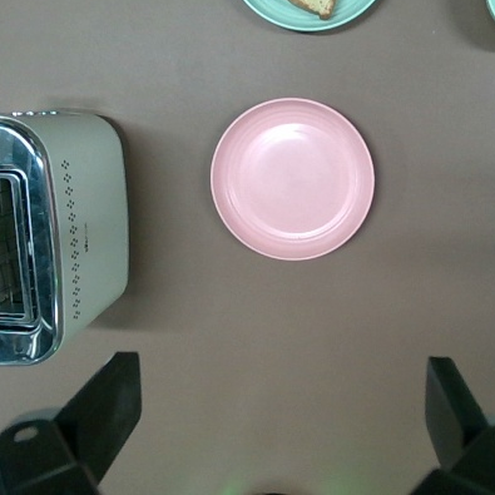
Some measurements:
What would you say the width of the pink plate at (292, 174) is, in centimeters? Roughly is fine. 20 cm
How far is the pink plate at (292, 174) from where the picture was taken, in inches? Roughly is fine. 24 in
